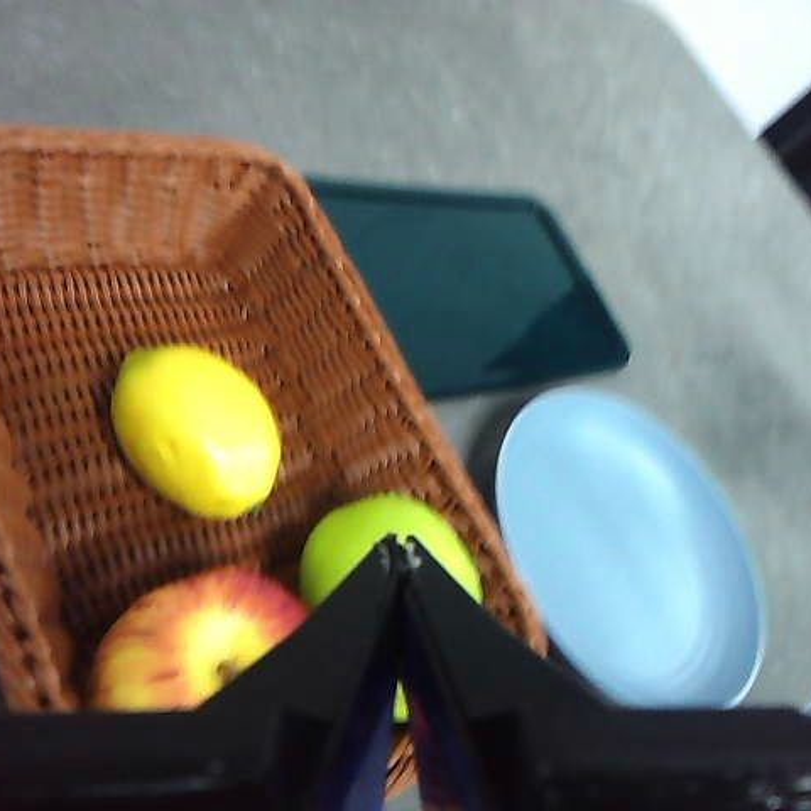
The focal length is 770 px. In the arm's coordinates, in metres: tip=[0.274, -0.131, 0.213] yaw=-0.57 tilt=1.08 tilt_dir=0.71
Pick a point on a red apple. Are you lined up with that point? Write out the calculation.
Red apple: at (193, 634)
Spot straight below the gripper: (129, 782)
Error right in the image ≈ -0.003 m
Error up in the image ≈ 0.028 m
Image right, in the arm's axes = (cos(yaw), sin(yaw)) = (cos(-0.57), sin(-0.57)) = (0.842, -0.540)
Image up, in the arm's axes = (-sin(yaw), cos(yaw)) = (0.540, 0.842)
Move = error right · image right + error up · image up = -0.003 · (0.842, -0.540) + 0.028 · (0.540, 0.842) = (0.013, 0.025) m
New position = tip + move = (0.274, -0.131) + (0.013, 0.025) = (0.287, -0.106) m
Length of the move = √(0.013² + 0.025²) = 0.028 m
Lined up (within 0.02 m)? 0.028 ≥ 0.02, so no
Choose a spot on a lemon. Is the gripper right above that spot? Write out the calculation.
Lemon: at (196, 428)
Spot straight below the gripper: (129, 782)
Error right in the image ≈ -0.013 m, ignoring height (the point only appears right of the landing spot because of the viewpoint)
Error up in the image ≈ 0.109 m
Image right, in the arm's axes = (cos(yaw), sin(yaw)) = (cos(-0.57), sin(-0.57)) = (0.842, -0.540)
Image up, in the arm's axes = (-sin(yaw), cos(yaw)) = (0.540, 0.842)
Move = error right · image right + error up · image up = -0.013 · (0.842, -0.540) + 0.109 · (0.540, 0.842) = (0.048, 0.099) m
New position = tip + move = (0.274, -0.131) + (0.048, 0.099) = (0.322, -0.032) m
Length of the move = √(0.048² + 0.099²) = 0.110 m
Lined up (within 0.02 m)? 0.110 ≥ 0.02, so no
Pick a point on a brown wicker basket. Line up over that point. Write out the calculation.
Brown wicker basket: at (34, 222)
Spot straight below the gripper: (129, 782)
Error right in the image ≈ -0.093 m
Error up in the image ≈ 0.212 m
Image right, in the arm's axes = (cos(yaw), sin(yaw)) = (cos(-0.57), sin(-0.57)) = (0.842, -0.540)
Image up, in the arm's axes = (-sin(yaw), cos(yaw)) = (0.540, 0.842)
Move = error right · image right + error up · image up = -0.093 · (0.842, -0.540) + 0.212 · (0.540, 0.842) = (0.036, 0.229) m
New position = tip + move = (0.274, -0.131) + (0.036, 0.229) = (0.310, 0.098) m
Length of the move = √(0.036² + 0.229²) = 0.232 m
Lined up before the move (within 0.02 m)? 0.232 ≥ 0.02, so no
